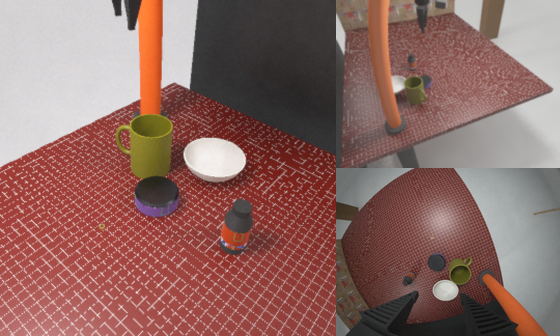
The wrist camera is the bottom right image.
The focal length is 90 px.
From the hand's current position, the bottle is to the left.
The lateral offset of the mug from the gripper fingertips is 2.9 in right.
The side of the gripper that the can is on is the left.
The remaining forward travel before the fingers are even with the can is 11.8 in.
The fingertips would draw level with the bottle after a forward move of 10.4 in.
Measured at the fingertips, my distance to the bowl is 15.3 in.
